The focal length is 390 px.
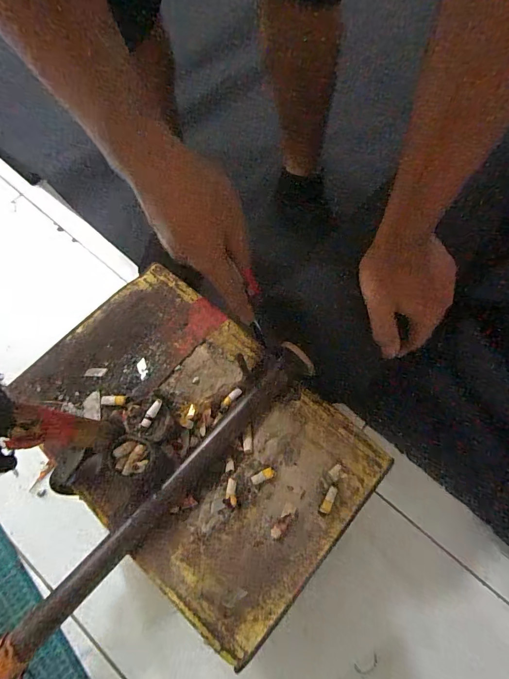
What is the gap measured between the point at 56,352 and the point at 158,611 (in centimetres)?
34.9

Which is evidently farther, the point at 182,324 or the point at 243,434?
the point at 182,324

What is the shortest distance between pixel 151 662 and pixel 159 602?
74mm

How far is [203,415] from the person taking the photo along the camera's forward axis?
40.1 centimetres

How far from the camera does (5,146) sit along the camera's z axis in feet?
2.735

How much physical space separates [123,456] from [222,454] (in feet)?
0.303

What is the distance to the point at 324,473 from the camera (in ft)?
1.220

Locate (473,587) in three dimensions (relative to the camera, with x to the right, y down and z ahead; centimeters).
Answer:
(30.1, 34.1, 53.6)

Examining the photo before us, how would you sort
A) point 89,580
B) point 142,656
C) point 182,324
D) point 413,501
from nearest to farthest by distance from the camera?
point 89,580
point 182,324
point 142,656
point 413,501

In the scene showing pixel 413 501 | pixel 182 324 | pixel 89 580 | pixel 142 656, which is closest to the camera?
pixel 89 580

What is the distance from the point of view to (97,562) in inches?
13.04

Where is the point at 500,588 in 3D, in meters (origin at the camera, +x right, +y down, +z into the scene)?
(0.335, 0.340, 0.532)

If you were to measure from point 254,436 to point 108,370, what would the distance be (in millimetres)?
169

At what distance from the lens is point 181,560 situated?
34.7 cm

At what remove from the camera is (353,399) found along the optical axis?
27.16 inches

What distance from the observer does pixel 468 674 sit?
500mm

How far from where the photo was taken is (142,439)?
359 mm

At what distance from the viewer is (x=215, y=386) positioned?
40.5cm

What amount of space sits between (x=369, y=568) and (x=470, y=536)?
157mm

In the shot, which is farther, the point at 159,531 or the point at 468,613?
the point at 468,613

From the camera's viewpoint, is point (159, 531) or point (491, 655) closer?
point (159, 531)

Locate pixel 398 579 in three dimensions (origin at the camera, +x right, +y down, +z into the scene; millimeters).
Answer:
(198, 331, 538)

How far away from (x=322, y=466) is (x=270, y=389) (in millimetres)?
91
